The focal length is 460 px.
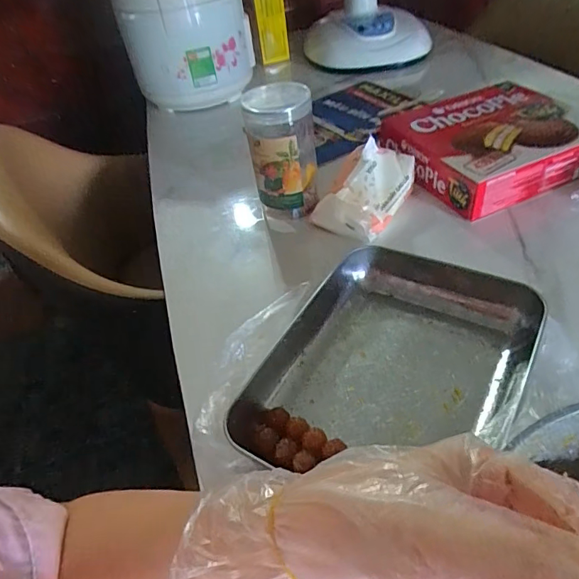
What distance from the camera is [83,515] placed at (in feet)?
0.99

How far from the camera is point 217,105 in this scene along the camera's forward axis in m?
0.93

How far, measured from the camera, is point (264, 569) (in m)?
0.20

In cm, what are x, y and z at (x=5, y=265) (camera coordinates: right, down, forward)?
(-107.1, -9.1, 175.3)

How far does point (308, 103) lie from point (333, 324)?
0.853ft

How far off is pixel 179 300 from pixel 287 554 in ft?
1.51

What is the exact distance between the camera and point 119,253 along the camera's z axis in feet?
3.62

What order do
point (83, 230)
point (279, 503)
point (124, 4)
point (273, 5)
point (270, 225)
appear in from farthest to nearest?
point (83, 230)
point (273, 5)
point (124, 4)
point (270, 225)
point (279, 503)

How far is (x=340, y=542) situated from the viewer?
0.18 meters

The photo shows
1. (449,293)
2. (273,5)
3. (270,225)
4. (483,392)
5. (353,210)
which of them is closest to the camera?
(483,392)

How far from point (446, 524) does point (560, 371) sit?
24.5 cm

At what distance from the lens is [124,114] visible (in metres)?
1.26

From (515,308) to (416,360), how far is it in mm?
102

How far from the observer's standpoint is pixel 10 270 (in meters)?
1.73

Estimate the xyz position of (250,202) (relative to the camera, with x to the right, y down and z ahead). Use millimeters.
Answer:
(-55, -125, 657)

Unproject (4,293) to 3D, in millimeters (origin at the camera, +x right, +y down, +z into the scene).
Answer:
(-1096, 16, 1786)

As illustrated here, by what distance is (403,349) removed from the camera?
0.43 m

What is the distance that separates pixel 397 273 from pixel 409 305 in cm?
3.6

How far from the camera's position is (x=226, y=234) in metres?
0.62

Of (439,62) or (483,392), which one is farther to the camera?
(439,62)

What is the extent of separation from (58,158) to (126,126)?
0.42 m

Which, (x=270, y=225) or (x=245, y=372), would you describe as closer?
(x=245, y=372)

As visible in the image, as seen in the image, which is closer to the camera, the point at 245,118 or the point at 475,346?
the point at 475,346
